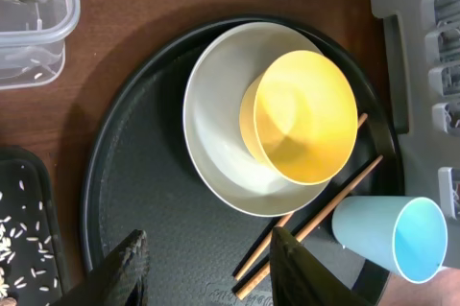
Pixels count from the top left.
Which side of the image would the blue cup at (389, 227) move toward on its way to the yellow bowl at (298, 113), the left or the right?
left
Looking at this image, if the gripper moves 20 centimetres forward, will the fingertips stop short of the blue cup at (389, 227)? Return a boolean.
False
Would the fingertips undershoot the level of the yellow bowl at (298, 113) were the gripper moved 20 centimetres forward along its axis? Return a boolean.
True
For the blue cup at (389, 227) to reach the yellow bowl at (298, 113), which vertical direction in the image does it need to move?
up
